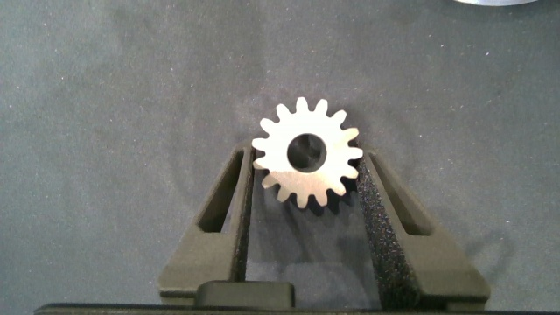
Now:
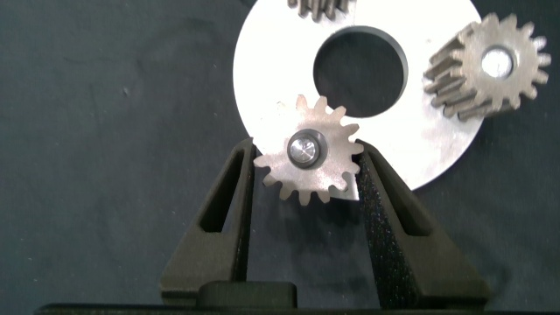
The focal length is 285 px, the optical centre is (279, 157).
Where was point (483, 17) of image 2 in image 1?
out of view
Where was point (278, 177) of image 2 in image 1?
moved
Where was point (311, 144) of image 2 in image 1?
moved
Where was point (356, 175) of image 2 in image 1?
on the gripper
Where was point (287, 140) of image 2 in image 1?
moved
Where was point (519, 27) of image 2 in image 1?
out of view
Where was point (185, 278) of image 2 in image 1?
on the gripper
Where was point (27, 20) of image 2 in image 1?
out of view
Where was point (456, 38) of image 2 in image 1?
out of view
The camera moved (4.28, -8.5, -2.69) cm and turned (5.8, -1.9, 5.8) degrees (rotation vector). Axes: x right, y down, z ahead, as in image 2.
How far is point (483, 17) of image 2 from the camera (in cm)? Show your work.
Match in image 1: out of view, so can't triangulate
Depth ≈ 16.2 cm
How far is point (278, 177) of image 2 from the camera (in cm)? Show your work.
Match in image 1: it moved, so can't triangulate
Depth ≈ 10.3 cm
